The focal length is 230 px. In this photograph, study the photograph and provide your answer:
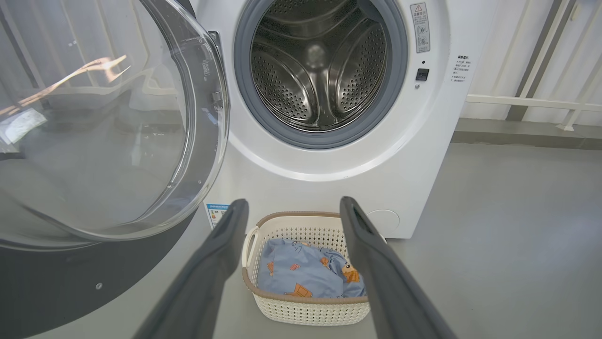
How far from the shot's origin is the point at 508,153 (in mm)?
1159

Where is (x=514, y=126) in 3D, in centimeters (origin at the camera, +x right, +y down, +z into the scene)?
(125.4, -21.8, 130.7)

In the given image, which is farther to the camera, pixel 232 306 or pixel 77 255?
pixel 232 306

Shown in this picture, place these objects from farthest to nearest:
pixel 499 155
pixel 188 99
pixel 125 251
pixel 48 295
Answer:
pixel 499 155 > pixel 188 99 > pixel 125 251 > pixel 48 295

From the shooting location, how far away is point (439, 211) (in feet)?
2.566

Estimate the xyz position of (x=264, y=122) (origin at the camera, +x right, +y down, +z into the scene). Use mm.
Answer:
(-76, -88, 497)

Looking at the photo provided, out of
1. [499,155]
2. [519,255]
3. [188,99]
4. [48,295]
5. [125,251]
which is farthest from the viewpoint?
[499,155]

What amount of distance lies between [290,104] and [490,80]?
4.295ft

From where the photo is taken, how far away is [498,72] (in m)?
1.186

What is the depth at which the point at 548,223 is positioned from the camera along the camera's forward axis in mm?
731

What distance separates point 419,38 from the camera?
0.407 metres

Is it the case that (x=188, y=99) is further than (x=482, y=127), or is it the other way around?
(x=482, y=127)

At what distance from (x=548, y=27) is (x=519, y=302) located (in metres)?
1.299

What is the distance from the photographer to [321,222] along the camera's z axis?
59.3cm

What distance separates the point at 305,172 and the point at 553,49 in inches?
57.49

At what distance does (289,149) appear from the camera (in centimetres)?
53.3

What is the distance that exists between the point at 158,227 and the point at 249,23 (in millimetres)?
357

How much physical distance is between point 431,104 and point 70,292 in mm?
585

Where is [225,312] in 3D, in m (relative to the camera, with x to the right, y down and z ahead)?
(-0.159, 0.319, 0.494)

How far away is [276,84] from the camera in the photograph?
1.578 feet

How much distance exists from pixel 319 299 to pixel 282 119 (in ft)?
1.150

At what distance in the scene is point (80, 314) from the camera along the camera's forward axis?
20.8 cm

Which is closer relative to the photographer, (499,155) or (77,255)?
(77,255)
